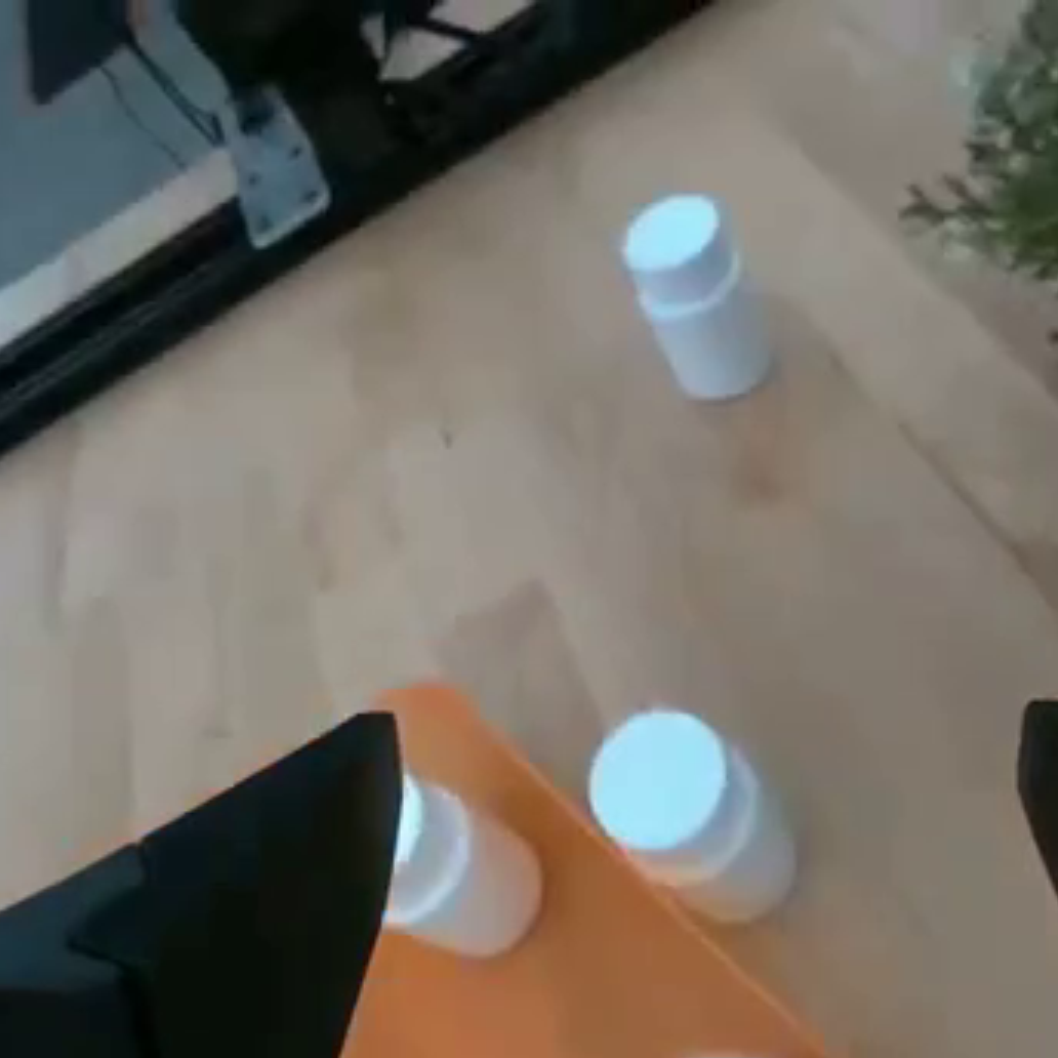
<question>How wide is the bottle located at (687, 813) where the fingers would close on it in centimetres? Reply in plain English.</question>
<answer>Looks like 3.7 cm.</answer>
